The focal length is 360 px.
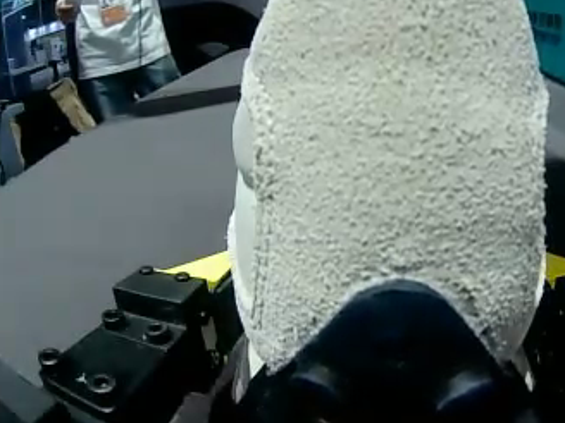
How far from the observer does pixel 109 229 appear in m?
0.22

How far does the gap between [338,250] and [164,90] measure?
1.908ft

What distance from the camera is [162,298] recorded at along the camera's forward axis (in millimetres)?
82

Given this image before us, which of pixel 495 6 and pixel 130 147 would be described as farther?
pixel 130 147

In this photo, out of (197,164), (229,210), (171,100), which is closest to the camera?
(229,210)

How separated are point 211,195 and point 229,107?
0.22m

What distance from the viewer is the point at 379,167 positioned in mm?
64

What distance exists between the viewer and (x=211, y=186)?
0.25 m

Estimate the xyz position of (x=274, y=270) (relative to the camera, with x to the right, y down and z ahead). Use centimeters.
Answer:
(-0.2, 1.2, 7.2)

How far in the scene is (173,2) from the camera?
7.817ft

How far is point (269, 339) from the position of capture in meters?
0.07

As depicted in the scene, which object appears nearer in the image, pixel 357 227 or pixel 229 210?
pixel 357 227

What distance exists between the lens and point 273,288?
0.07m

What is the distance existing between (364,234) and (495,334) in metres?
0.04

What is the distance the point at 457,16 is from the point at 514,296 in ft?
0.19

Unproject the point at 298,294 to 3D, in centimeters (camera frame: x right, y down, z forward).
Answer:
(0.3, 1.6, 7.0)

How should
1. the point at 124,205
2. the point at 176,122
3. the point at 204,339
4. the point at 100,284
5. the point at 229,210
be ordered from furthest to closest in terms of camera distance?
the point at 176,122, the point at 124,205, the point at 229,210, the point at 100,284, the point at 204,339

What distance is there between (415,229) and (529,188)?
0.081ft

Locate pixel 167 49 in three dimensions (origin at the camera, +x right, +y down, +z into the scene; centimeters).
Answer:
(-46.3, -57.2, 124.5)

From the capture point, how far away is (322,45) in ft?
0.21

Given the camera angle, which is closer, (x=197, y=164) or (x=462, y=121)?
(x=462, y=121)

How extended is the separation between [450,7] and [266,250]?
0.06 metres

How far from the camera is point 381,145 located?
6.4cm
